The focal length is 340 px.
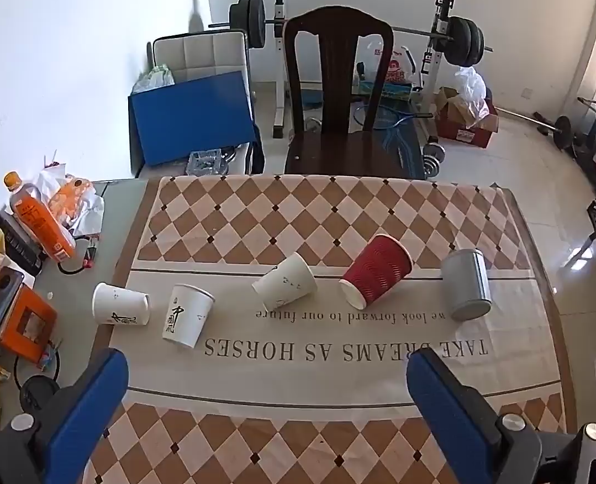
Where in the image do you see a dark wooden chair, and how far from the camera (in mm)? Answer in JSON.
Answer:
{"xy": [338, 98], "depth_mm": 1327}

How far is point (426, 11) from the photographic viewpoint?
1915 millimetres

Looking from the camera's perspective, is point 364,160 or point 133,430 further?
point 364,160

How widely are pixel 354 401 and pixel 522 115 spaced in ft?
10.39

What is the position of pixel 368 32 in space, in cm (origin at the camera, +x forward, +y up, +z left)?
(114.2, 82.7, -29.8)

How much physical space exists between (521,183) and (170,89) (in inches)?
86.22

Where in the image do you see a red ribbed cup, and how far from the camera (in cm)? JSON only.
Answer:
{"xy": [375, 269], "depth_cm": 54.7}

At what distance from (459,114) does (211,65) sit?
1.64m

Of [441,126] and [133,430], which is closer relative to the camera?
[133,430]

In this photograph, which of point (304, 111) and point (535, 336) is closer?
point (535, 336)

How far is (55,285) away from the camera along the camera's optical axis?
58.7 cm

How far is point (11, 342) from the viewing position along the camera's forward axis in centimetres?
40.8

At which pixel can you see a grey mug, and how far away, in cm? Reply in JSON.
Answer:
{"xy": [466, 284], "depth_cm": 52.9}

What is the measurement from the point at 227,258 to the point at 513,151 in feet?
8.18

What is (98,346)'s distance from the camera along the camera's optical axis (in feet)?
1.70

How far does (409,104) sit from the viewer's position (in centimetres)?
205.7

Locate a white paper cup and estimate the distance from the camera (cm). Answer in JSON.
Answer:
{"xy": [120, 306], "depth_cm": 50.8}

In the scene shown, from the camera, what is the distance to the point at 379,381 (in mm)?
504

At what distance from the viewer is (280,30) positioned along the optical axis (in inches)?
71.20

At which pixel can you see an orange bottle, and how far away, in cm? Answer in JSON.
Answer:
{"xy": [40, 216], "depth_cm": 51.3}

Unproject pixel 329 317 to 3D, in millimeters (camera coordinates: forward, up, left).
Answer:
(572, -130, -55)

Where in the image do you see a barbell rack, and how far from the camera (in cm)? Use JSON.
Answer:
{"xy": [444, 25], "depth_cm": 170.9}

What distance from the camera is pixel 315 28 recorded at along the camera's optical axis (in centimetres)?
113.0
